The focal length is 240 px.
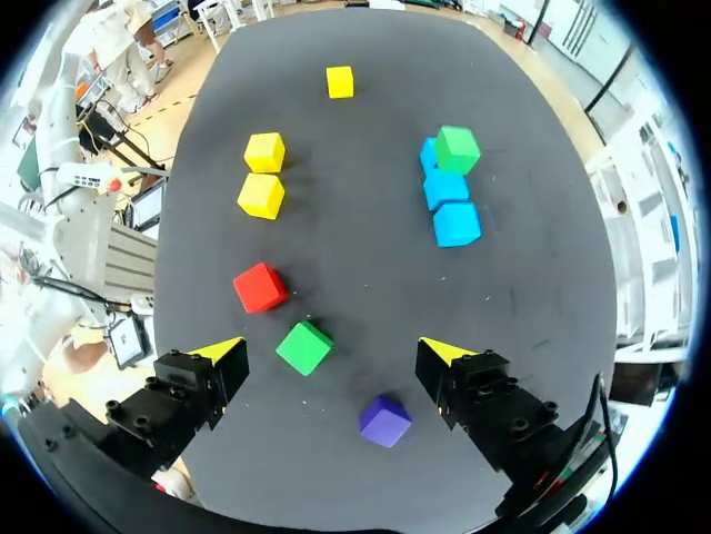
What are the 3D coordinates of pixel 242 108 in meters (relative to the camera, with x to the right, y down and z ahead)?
(-0.134, -0.207, 0.253)

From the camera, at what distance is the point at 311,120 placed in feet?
0.782

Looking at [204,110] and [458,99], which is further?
[204,110]

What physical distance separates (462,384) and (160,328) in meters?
0.277

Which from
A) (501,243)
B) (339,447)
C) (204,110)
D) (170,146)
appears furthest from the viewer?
(170,146)

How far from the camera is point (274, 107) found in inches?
9.78

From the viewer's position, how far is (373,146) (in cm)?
22.6

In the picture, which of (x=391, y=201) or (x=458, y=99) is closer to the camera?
(x=391, y=201)

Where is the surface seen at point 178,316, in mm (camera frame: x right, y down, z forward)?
(-170, 60, 199)

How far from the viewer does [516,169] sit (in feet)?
0.700

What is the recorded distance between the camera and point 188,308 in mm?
200

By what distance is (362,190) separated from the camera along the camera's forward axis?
21.5 cm

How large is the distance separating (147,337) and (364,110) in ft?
2.946

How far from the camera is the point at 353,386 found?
179 mm

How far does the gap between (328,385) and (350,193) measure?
175 mm

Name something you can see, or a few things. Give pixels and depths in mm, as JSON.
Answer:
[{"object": "purple cube", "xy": [383, 421], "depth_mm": 143}, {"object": "loose green cube", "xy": [303, 346], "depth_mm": 159}]

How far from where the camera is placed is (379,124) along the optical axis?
0.763 ft

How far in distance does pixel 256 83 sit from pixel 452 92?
0.289 metres
